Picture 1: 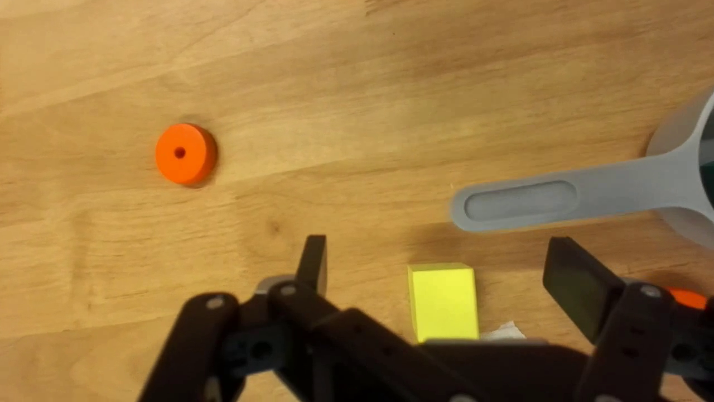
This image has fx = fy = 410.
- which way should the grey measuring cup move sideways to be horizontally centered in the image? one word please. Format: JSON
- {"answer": "left"}
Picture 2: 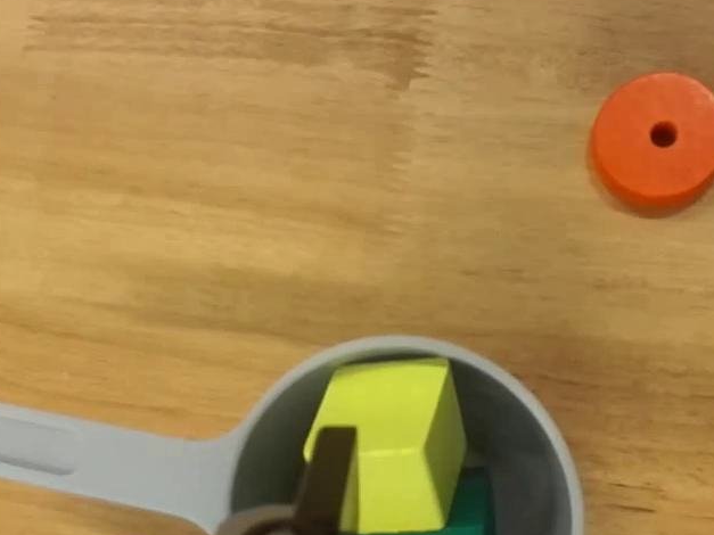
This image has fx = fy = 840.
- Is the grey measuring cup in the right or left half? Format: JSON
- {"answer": "left"}
